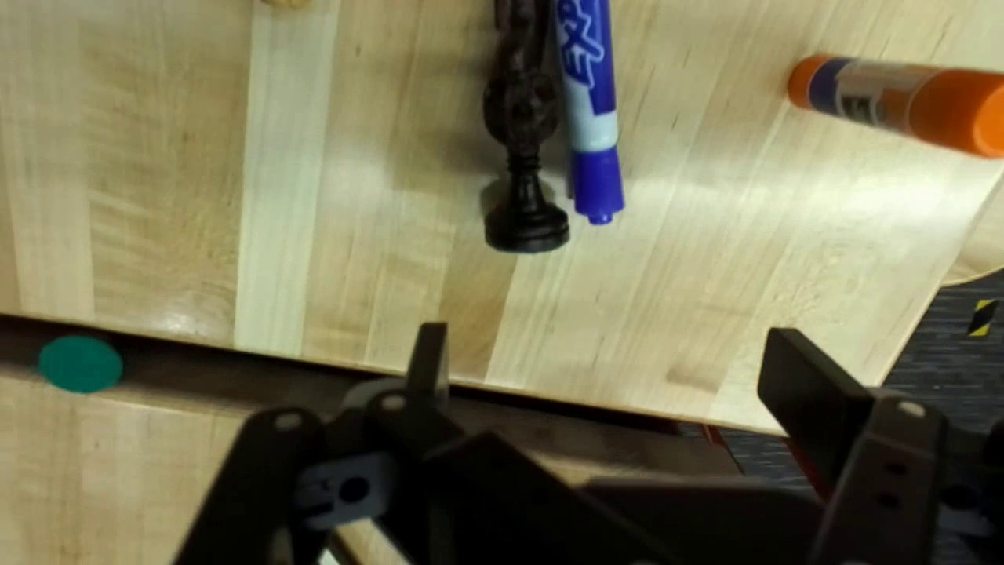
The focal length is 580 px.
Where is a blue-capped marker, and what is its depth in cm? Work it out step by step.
Location: (592, 118)
Edge pixels: (566, 113), (616, 109)
Span in the image = sqrt((616 - 566)**2 + (113 - 109)**2) = 50 px
Physical span ~ 1.7 cm
Distance from the camera = focal length * physical span / span in the image = 580 * 1.7 / 50 = 19.7 cm
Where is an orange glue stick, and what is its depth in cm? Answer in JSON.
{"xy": [893, 101], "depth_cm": 15.8}
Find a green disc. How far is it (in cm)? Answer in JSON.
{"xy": [79, 363], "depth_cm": 22.6}
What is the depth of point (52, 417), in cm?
24.1
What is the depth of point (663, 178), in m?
0.218
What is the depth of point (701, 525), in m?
0.085
